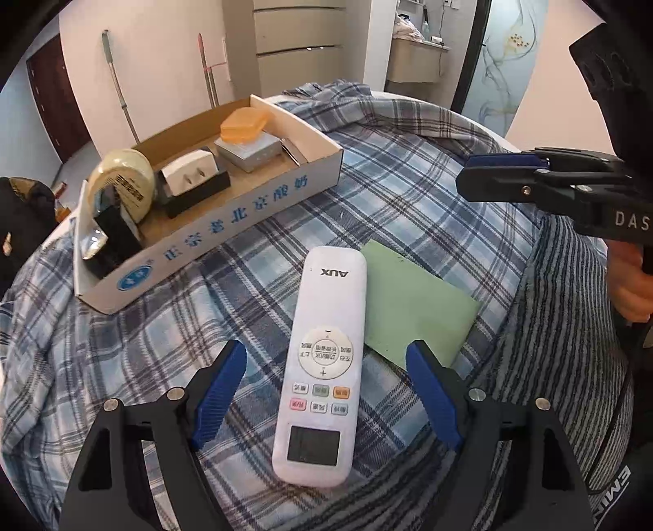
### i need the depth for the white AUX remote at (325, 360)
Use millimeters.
126

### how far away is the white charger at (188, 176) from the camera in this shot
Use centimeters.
17.5

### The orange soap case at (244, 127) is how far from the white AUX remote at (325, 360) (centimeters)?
22.4

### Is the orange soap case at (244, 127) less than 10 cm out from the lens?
no

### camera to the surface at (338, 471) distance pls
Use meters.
0.096

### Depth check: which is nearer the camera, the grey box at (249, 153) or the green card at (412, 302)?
green card

